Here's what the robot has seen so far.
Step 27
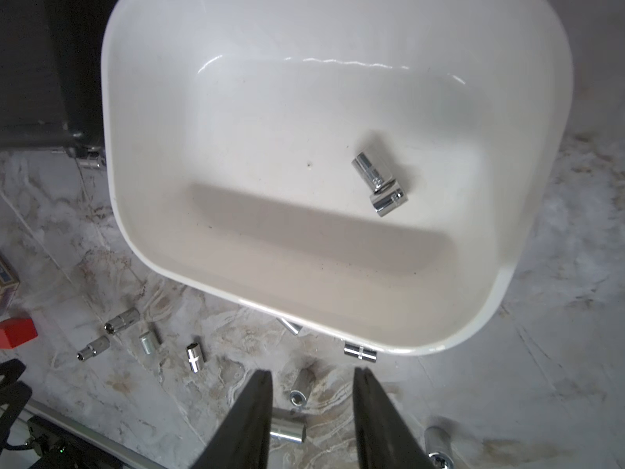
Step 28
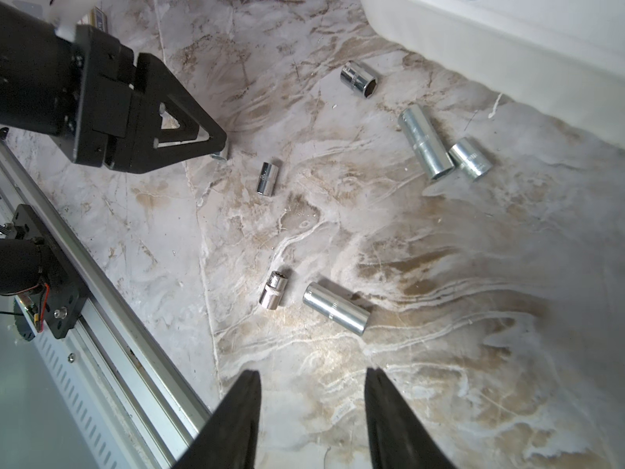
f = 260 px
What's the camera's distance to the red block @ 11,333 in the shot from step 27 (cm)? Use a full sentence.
The red block @ 11,333 in the shot from step 27 lies at roughly 36.4cm from the camera.

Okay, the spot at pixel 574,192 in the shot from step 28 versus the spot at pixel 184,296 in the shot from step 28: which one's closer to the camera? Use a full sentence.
Checking the spot at pixel 574,192 in the shot from step 28 against the spot at pixel 184,296 in the shot from step 28, the one with less depth is the spot at pixel 574,192 in the shot from step 28.

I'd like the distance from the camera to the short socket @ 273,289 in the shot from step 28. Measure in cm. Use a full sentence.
Looking through the camera, the short socket @ 273,289 in the shot from step 28 is about 20.4cm away.

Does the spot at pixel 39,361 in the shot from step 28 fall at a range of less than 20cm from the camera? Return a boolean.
false

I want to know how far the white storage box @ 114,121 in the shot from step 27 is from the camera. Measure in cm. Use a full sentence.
The image puts the white storage box @ 114,121 in the shot from step 27 at a depth of 17.2cm.

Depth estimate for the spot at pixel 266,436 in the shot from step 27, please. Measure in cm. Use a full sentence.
By my estimate, the spot at pixel 266,436 in the shot from step 27 is 8.6cm from the camera.

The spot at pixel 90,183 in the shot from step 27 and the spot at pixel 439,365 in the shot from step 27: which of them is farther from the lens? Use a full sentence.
Given the spot at pixel 90,183 in the shot from step 27 and the spot at pixel 439,365 in the shot from step 27, the farther one from the lens is the spot at pixel 90,183 in the shot from step 27.

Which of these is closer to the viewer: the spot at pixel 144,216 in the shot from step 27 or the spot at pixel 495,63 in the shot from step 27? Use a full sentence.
When the spot at pixel 144,216 in the shot from step 27 and the spot at pixel 495,63 in the shot from step 27 are compared by distance to the camera, the closer is the spot at pixel 495,63 in the shot from step 27.

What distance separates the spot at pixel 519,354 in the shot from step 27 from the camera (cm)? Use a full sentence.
Looking through the camera, the spot at pixel 519,354 in the shot from step 27 is about 18.5cm away.

